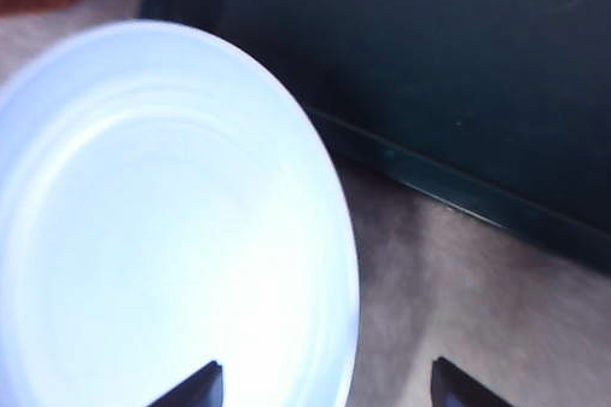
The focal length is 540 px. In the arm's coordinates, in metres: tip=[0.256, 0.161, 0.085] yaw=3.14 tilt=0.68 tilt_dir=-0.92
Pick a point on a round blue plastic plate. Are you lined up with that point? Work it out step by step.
Round blue plastic plate: pixel (112, 260)
Going straight down, the gripper lands at: (409, 362)
Gap right in the picture ~ -0.125 m
Gap up in the picture ~ 0.039 m
Picture right, in the arm's axes = (cos(yaw), sin(yaw)) = (cos(3.14), sin(3.14)) = (-1.000, 0.002)
Picture up, in the arm's axes = (-sin(yaw), cos(yaw)) = (-0.002, -1.000)
Move = gap right * picture right + gap up * picture up = -0.125 * (-1.000, 0.002) + 0.039 * (-0.002, -1.000) = (0.125, -0.039) m
Goal = tip + move = (0.256, 0.161) + (0.125, -0.039) = (0.381, 0.122) m
Length of the move = sqrt(0.125**2 + (-0.039)**2) = 0.131 m
Lined up (within 0.02 m)? 0.131 >= 0.02, so no
